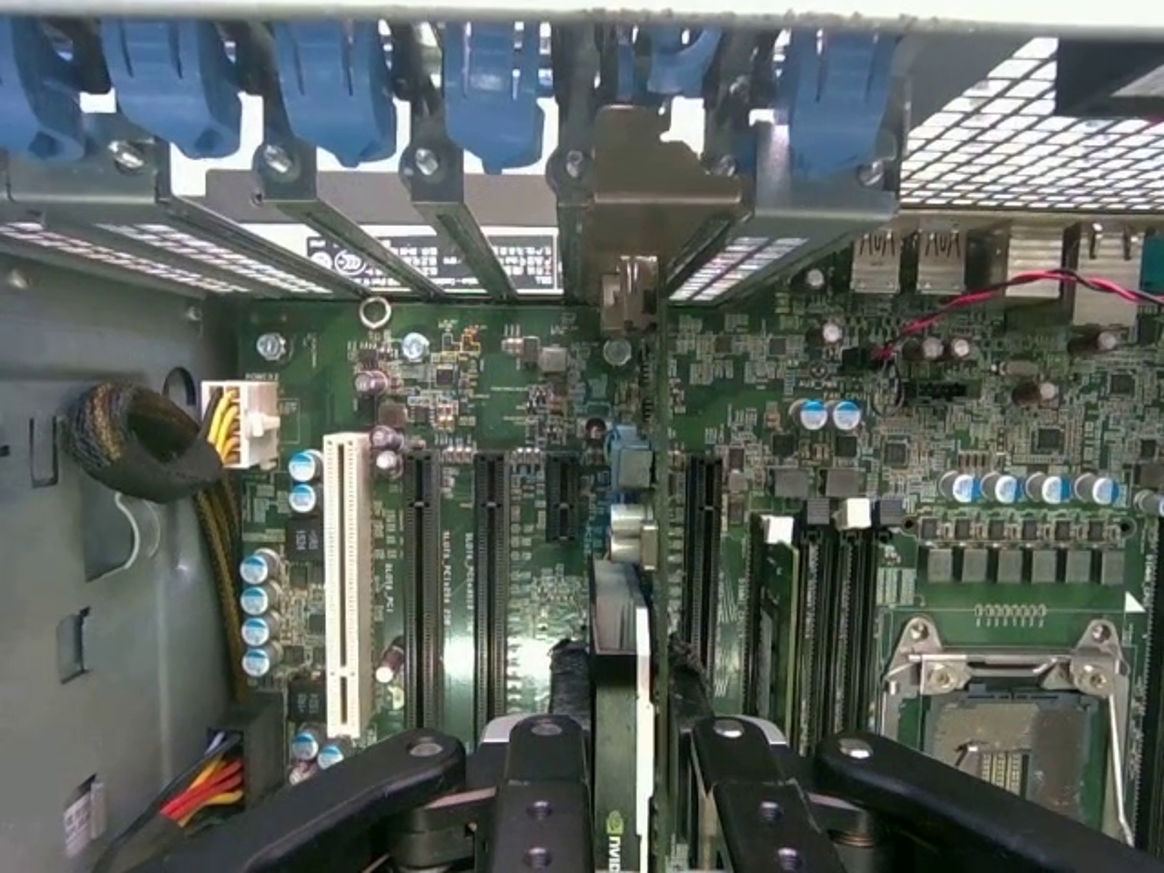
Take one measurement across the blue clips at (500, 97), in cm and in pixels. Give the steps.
Physical span ≈ 1.1 cm
Opposite edges: (442, 97), (537, 97)
Span in the image = 537 − 442 = 95 px
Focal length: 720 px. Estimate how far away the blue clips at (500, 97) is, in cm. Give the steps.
Distance from the camera = focal length × physical span ÷ span in the image = 720 × 1.1 ÷ 95 = 8.3 cm
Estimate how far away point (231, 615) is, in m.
0.207
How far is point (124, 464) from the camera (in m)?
0.146
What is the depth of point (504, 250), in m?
0.139
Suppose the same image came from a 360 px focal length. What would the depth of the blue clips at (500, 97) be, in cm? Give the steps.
Distance from the camera = focal length × physical span ÷ span in the image = 360 × 1.1 ÷ 95 = 4.2 cm
